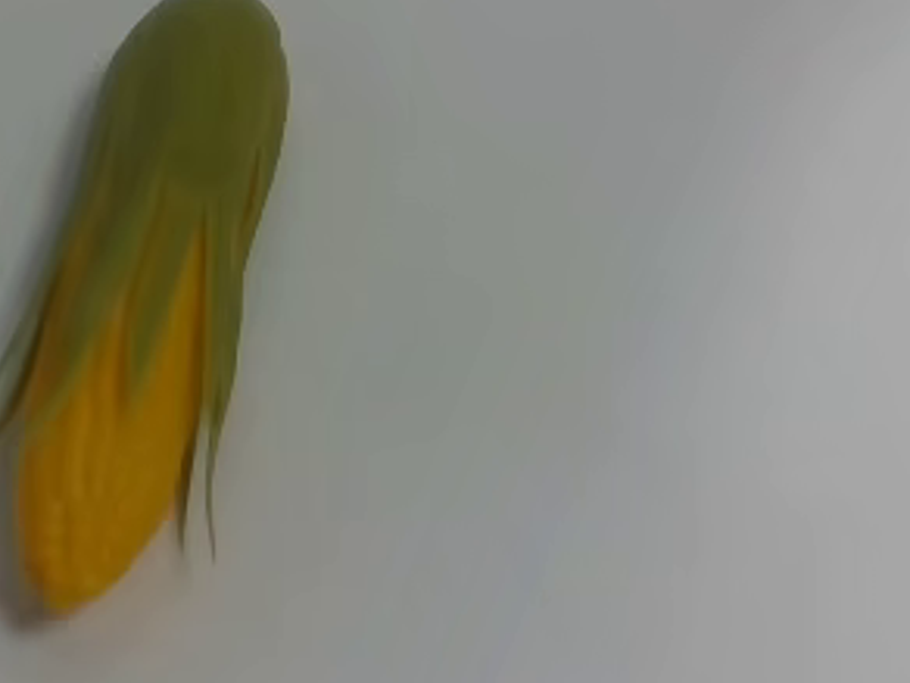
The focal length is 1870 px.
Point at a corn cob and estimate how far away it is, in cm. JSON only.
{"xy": [154, 288], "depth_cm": 42.8}
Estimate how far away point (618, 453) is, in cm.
45.6
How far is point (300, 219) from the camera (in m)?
0.496
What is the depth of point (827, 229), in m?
0.508
